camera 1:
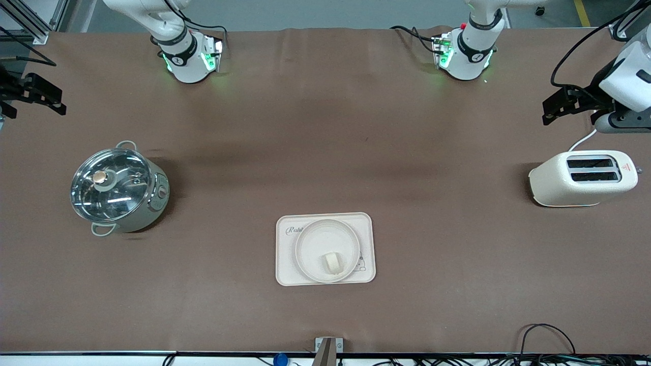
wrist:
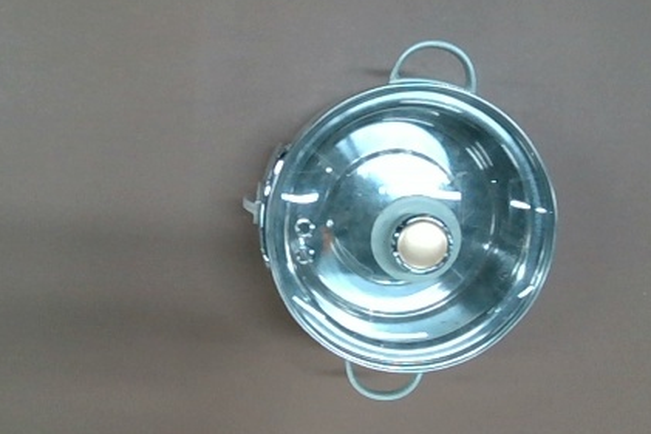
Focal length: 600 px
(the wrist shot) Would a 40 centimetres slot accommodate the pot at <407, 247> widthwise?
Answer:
Yes
